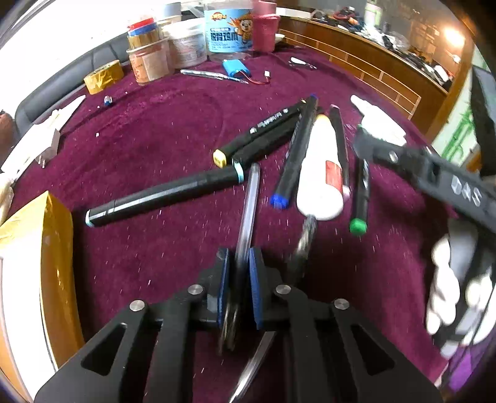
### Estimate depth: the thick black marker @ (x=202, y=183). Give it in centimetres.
15.2 centimetres

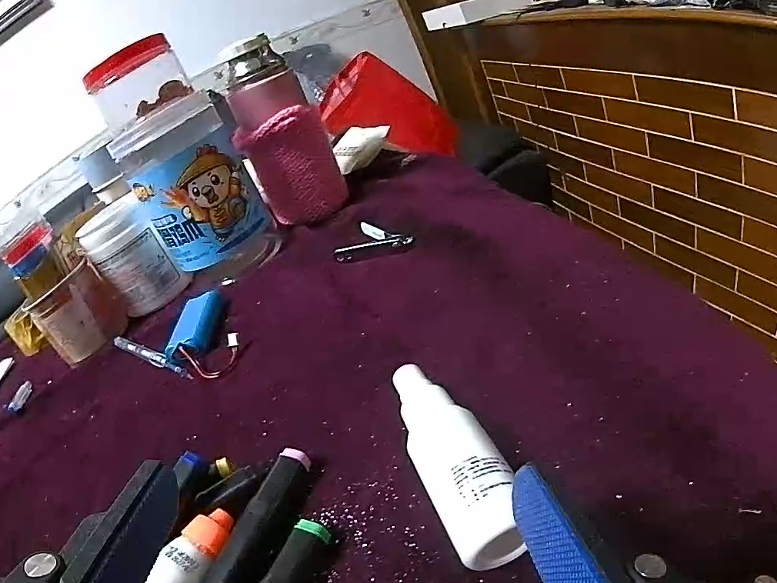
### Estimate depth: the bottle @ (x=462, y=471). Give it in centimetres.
14.8 centimetres

